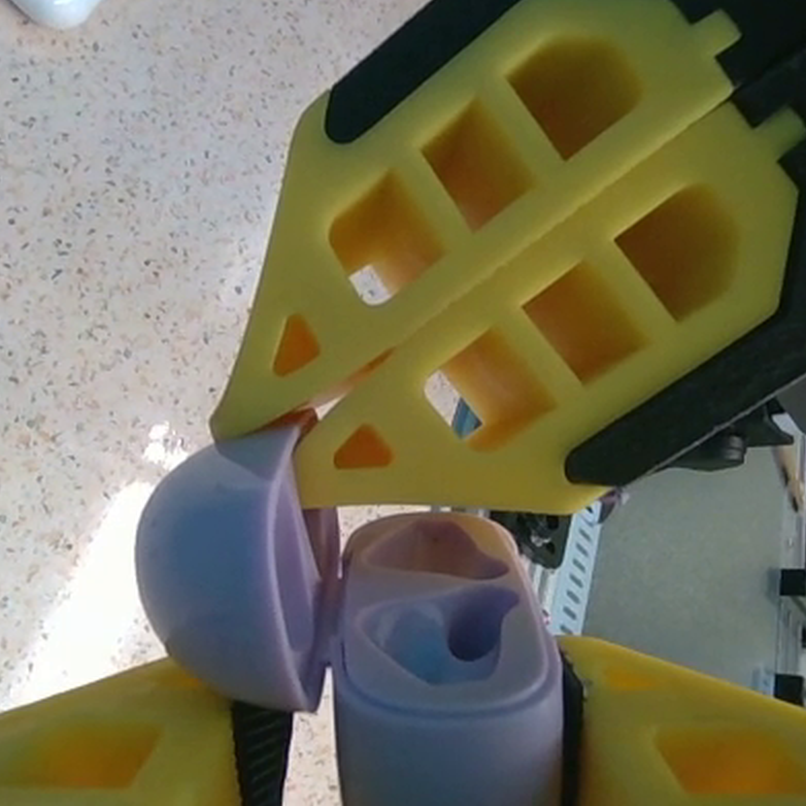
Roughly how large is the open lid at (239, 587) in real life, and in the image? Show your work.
Physical size ≈ 2.4 cm
Edge pixels: (229, 442), (247, 701)
Apparent size = sqrt((247 - 229)^2 + (701 - 442)^2) = 260 px
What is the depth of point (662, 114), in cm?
7.5
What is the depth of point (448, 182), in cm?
8.8
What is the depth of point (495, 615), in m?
0.079
